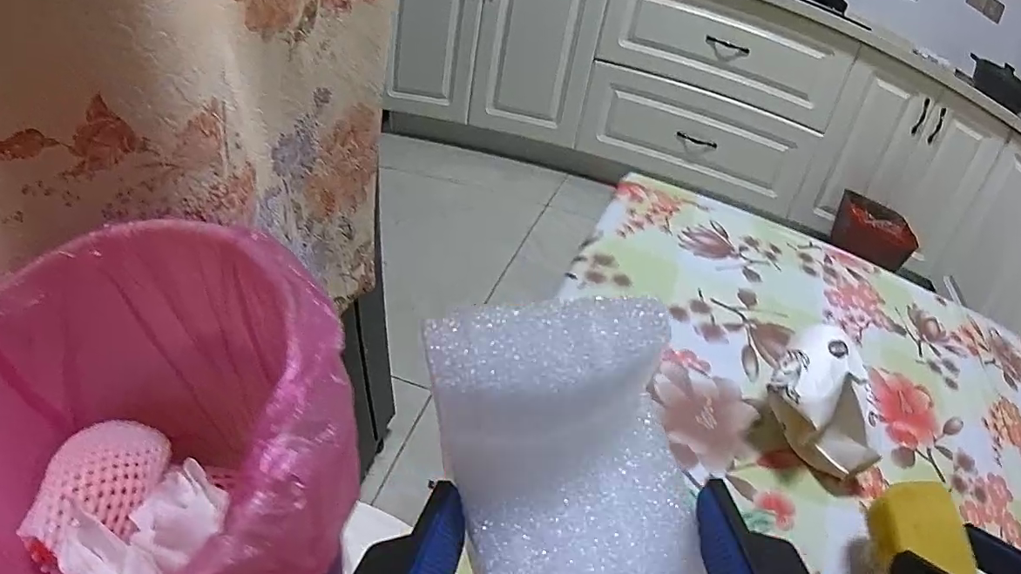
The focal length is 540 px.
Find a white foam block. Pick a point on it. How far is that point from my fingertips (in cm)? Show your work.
Where the fingertips would meet: at (579, 502), depth ≈ 13.1 cm
White foam block: at (557, 455), depth ≈ 11.5 cm
Ahead = object depth - fingertip depth = 11.5 - 13.1 = -1.6 cm
Right of the fingertips ≈ -0.5 cm
Down from the fingertips ≈ -1.5 cm
Straight-line distance = √(ahead² + right² + down²) = √((-1.6)² + (-0.5)² + (-1.5)²) = 2.2 cm
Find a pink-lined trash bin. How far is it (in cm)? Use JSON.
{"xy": [199, 333], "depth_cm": 24.8}
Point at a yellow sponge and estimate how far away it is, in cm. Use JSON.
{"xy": [915, 517], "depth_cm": 20.9}
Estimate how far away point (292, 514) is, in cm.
13.2
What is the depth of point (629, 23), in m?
1.327
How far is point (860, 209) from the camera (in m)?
1.402
